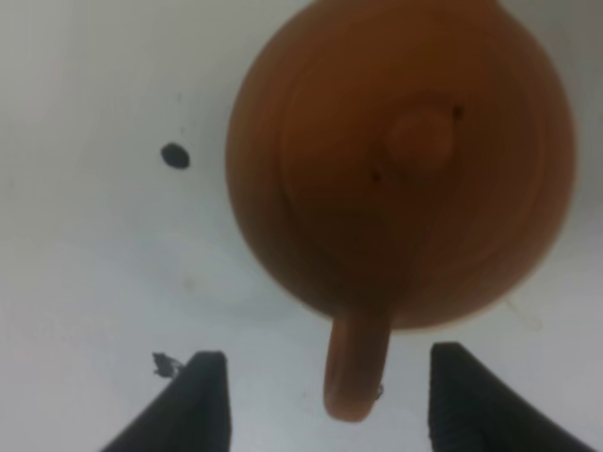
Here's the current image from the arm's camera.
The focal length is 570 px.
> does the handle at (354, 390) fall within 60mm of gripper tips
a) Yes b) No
a)
